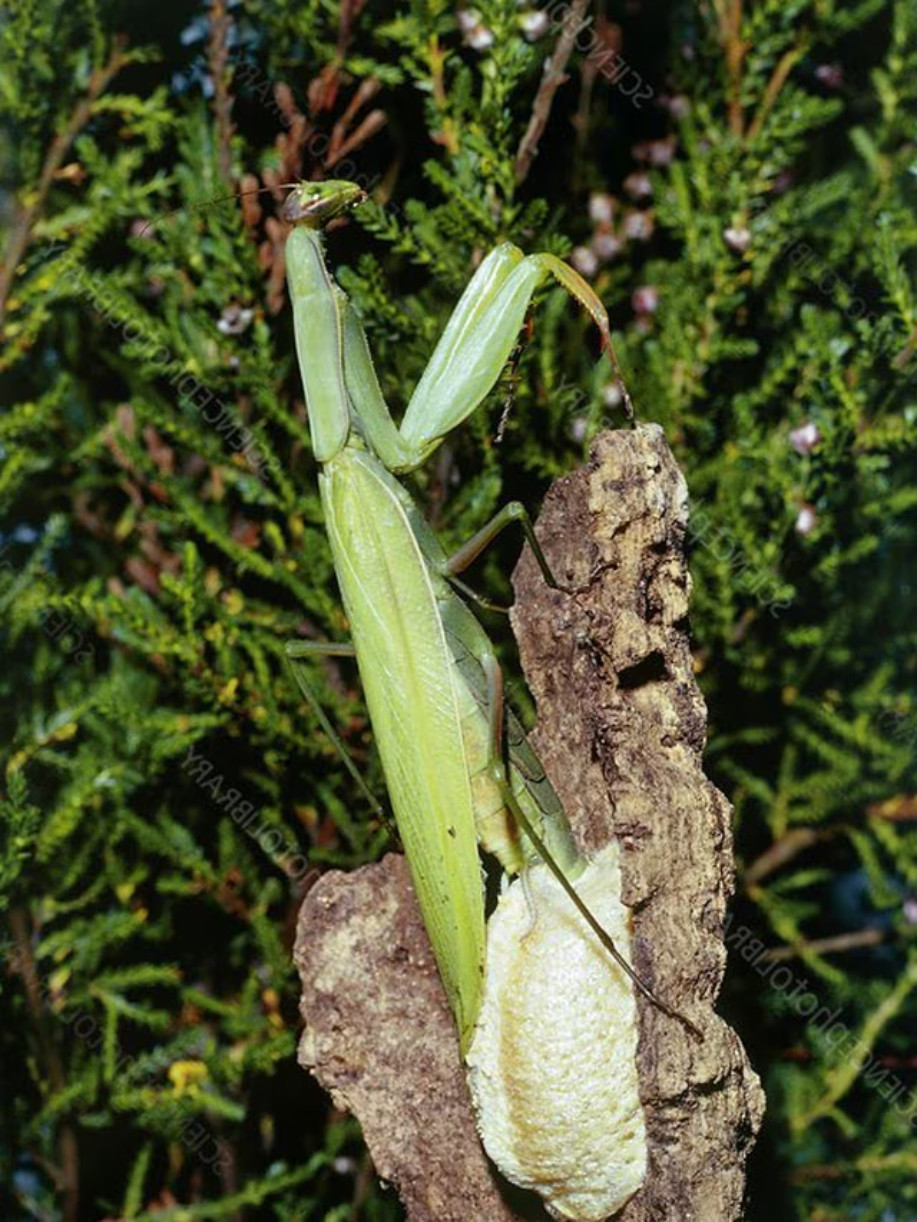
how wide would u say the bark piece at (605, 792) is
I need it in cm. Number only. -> 3.2
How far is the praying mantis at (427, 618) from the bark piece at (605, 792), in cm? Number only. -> 2.3
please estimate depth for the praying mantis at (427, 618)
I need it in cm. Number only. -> 16.2
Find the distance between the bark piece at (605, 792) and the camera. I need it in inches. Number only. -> 6.0
